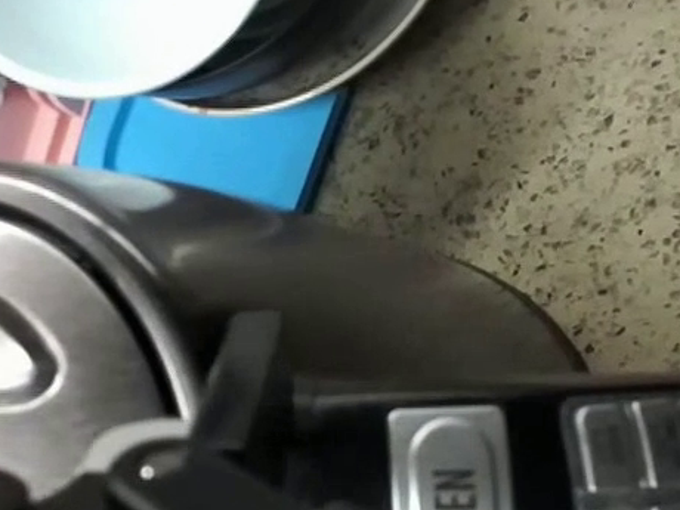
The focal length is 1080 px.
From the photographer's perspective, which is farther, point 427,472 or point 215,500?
point 427,472

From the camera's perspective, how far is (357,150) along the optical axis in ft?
1.379

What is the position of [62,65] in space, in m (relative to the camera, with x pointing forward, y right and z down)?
(0.374, -0.094, -0.065)

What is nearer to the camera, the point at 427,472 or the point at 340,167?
the point at 427,472

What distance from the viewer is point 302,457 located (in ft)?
0.513

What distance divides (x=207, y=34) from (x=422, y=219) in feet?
0.358

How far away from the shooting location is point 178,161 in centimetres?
44.6

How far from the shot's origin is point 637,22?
385mm

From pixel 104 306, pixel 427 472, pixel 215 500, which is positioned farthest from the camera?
pixel 104 306

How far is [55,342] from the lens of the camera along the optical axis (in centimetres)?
17.9

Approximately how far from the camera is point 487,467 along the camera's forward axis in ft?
0.515

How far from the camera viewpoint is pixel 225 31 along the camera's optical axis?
0.344 m

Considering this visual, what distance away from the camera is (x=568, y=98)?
15.38 inches

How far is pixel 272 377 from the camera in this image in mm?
139

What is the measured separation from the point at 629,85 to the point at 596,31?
0.024m

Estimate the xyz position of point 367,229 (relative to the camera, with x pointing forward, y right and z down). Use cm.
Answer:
(41.4, 1.1, -1.0)

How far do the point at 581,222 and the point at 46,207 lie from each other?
0.239 m

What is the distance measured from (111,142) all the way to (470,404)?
0.324 m

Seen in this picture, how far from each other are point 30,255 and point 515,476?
88 mm

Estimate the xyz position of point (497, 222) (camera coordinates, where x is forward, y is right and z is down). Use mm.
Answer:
(394, 58, -12)

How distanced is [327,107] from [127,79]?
84mm

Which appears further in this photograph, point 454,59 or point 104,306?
point 454,59

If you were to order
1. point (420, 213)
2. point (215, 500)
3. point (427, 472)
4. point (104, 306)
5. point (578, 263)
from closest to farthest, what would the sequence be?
point (215, 500)
point (427, 472)
point (104, 306)
point (578, 263)
point (420, 213)
